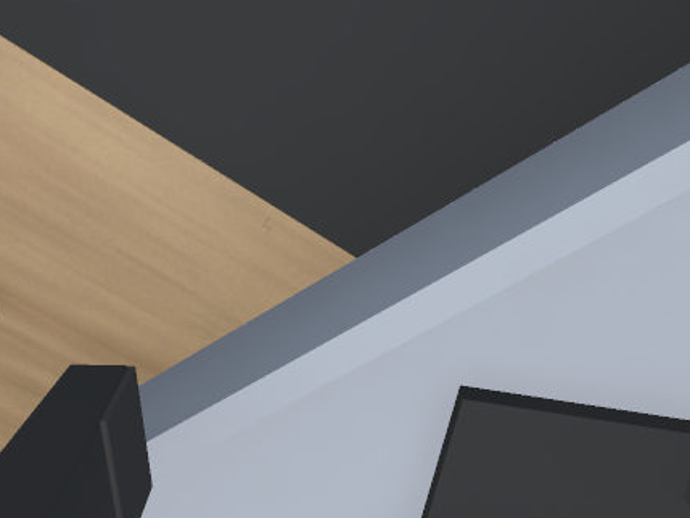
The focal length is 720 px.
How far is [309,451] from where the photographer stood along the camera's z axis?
15.1 centimetres

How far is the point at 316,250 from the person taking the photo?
13.4 cm

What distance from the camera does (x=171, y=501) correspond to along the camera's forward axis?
158 mm

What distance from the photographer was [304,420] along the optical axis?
14.8 centimetres

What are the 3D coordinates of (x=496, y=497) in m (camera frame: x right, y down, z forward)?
(0.031, 0.050, 0.150)

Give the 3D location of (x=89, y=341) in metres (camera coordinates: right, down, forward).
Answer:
(-0.051, 0.017, 0.144)

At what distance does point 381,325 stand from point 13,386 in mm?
85

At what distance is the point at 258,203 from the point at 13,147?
0.143 ft

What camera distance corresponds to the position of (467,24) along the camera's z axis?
0.116 metres

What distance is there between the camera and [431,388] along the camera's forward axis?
143mm

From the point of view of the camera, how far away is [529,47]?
118mm

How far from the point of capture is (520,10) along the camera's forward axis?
0.115 meters

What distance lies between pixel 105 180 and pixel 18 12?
3.0 cm

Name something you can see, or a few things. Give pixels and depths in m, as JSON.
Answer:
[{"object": "tray", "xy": [579, 330], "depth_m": 0.137}, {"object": "tile", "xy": [557, 513], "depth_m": 0.151}]
